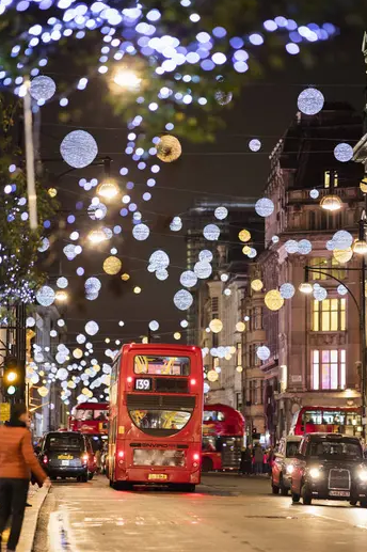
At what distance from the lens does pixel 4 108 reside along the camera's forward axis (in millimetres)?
23693

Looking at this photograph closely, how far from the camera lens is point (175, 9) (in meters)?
9.22

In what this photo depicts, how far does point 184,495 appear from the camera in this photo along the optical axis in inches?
1587

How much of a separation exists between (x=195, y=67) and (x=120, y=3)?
2.26 ft

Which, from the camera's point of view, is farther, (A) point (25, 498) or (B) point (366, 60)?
(B) point (366, 60)

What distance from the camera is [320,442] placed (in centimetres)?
3774

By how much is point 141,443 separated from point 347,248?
18609 millimetres

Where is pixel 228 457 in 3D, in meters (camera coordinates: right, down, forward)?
(2.42, 9.68, 79.43)

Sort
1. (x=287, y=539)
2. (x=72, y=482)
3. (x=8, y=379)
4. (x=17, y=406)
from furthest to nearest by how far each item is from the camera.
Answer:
(x=72, y=482)
(x=8, y=379)
(x=287, y=539)
(x=17, y=406)

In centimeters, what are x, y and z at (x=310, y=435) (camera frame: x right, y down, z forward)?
(327, 408, 3821)

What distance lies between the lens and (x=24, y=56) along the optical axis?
39.7ft

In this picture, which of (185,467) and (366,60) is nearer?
(185,467)

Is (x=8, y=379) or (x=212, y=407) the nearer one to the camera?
(x=8, y=379)

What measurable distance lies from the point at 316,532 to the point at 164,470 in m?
16.6

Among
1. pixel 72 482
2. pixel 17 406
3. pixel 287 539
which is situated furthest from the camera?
pixel 72 482

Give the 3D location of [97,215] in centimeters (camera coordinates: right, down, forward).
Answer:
(-204, -144, 3531)

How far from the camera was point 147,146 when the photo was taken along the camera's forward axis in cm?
1007

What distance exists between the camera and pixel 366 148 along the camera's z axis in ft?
228

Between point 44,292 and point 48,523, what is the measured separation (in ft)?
90.7

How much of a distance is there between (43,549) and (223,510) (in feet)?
38.2

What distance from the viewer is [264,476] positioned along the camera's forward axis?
74.6 m

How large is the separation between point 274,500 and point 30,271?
577 inches

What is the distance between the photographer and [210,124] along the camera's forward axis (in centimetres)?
1032
